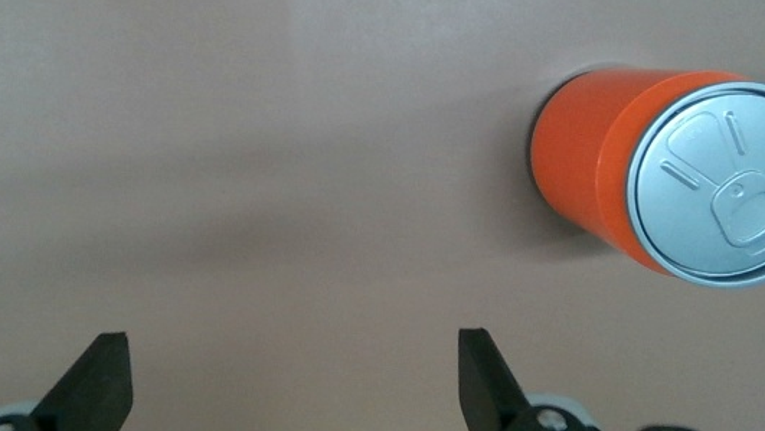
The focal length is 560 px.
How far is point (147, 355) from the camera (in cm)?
67.2
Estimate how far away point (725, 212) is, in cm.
43.5
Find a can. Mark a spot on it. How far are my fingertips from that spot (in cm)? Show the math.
Where the fingertips would meet: pixel (295, 338), depth ≈ 16.4 cm
Can: pixel (666, 162), depth ≈ 43.1 cm
Ahead = object depth - fingertip depth = 43.1 - 16.4 = 26.7 cm
Right of the fingertips ≈ 27.1 cm
Down from the fingertips ≈ -3.8 cm
Total distance = √(ahead² + right² + down²) = √(26.7² + 27.1² + (-3.8)²) = 38.2 cm
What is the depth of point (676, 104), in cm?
42.6
